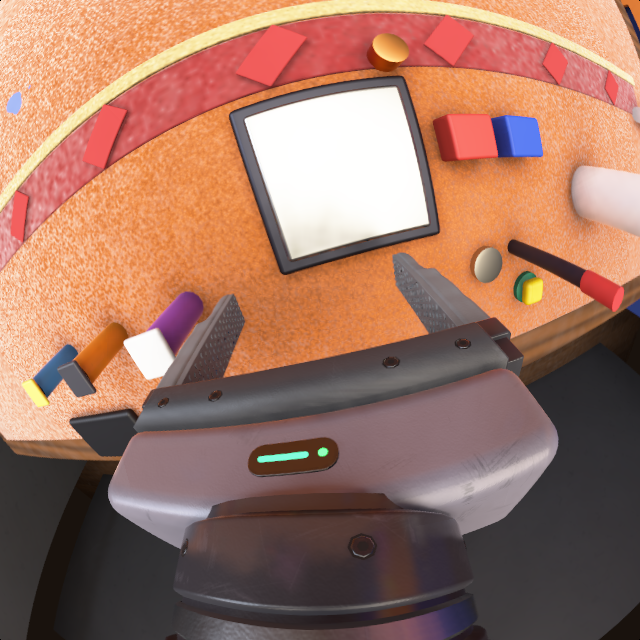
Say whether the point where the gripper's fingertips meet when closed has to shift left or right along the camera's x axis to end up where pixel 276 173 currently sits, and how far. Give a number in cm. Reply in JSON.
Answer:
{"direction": "left", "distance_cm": 2.7}

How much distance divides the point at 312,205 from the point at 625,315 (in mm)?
2890

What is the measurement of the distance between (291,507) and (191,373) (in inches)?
3.65

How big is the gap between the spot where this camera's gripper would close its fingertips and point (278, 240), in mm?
50

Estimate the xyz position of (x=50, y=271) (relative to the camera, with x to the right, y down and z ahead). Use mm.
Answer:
(-296, -53, 191)

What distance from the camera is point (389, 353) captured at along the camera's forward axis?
72 millimetres

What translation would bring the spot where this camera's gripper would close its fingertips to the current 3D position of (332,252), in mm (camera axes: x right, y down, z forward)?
(13, -31, 23)

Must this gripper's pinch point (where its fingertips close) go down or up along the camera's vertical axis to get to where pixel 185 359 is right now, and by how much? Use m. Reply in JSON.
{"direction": "down", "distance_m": 0.040}

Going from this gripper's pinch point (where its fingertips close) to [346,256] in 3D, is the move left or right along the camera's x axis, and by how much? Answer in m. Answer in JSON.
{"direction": "right", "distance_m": 0.024}

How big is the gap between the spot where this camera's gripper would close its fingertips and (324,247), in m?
0.038

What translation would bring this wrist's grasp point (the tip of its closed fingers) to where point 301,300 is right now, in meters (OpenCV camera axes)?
(-0.013, 0.004, 0.050)

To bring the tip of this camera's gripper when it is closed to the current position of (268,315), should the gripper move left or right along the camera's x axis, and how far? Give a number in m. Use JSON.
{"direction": "left", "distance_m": 0.042}

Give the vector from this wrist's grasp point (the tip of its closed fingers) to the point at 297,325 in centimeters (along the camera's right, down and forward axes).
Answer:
(-1.7, 2.6, 6.1)

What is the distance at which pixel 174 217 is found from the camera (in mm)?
191

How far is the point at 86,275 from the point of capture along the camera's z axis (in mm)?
201

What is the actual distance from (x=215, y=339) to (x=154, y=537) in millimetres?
1942

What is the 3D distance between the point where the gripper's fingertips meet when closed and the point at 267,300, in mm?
63

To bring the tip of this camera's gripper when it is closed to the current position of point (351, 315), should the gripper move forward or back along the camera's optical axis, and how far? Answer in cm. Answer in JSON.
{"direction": "forward", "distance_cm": 6.1}

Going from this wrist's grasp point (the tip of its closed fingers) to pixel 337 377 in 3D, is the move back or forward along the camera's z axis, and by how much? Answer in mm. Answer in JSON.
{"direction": "back", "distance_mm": 116}

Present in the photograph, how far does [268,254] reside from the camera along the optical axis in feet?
0.700
